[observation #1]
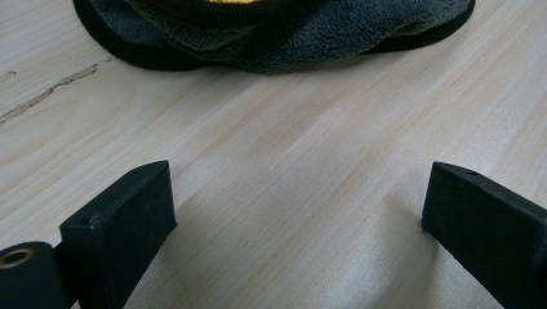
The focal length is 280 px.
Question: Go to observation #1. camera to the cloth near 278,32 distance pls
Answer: 12.0 centimetres.

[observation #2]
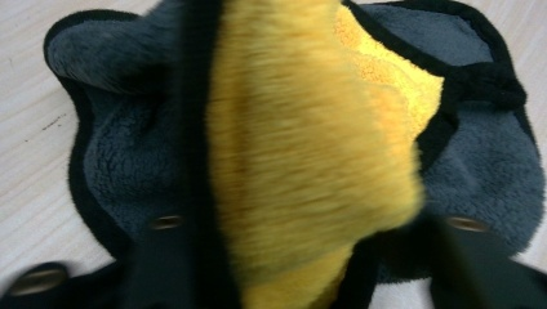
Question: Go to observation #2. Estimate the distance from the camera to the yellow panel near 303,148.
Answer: 6.7 centimetres.

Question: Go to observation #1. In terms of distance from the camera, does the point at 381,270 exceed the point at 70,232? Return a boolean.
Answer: True

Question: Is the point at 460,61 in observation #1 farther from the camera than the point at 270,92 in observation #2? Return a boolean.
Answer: True

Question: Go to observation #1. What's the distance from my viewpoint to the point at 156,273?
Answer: 9.2 centimetres.

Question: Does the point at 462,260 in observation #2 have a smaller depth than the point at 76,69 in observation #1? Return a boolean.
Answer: True

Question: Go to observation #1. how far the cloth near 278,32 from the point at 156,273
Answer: 10.4 centimetres.

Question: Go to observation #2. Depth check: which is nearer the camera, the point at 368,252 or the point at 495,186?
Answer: The point at 368,252.

